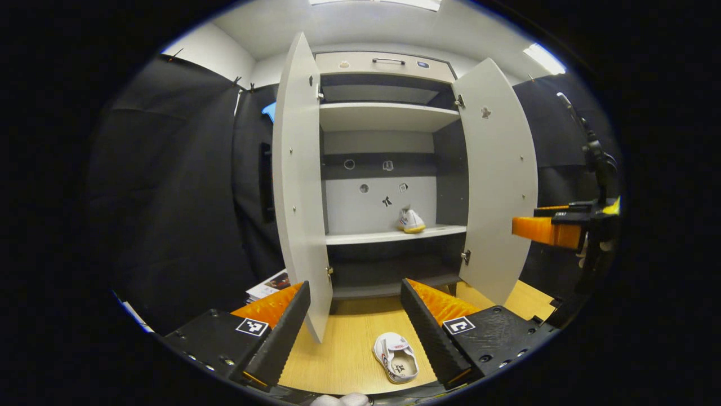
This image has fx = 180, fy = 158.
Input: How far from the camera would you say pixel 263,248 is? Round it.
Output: 34 inches
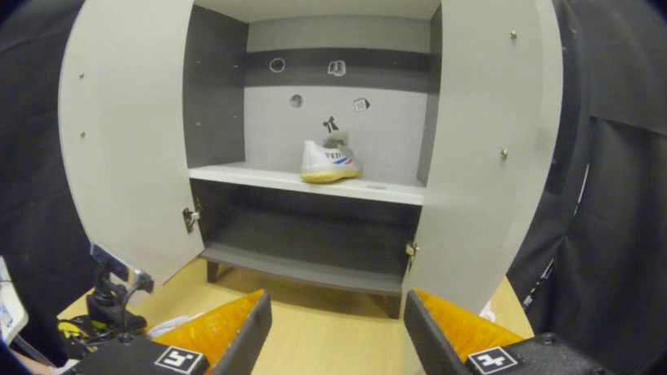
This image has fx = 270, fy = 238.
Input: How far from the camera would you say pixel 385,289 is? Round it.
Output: 18 inches
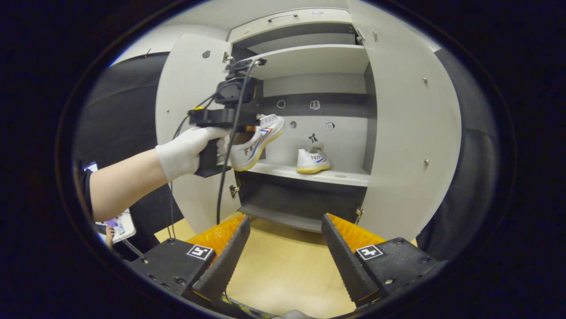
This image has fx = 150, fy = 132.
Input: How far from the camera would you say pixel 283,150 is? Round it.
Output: 28 inches
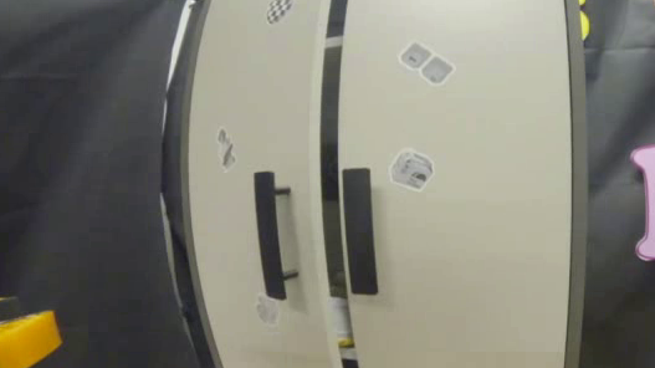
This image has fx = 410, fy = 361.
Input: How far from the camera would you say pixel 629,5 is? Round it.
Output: 29 inches
